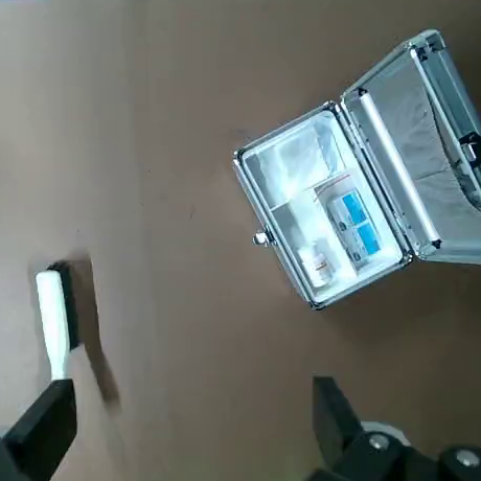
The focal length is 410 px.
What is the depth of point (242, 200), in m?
0.672
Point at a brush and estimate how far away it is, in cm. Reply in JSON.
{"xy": [53, 312], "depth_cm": 64.4}
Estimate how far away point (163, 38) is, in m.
0.658
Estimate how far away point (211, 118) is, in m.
0.665
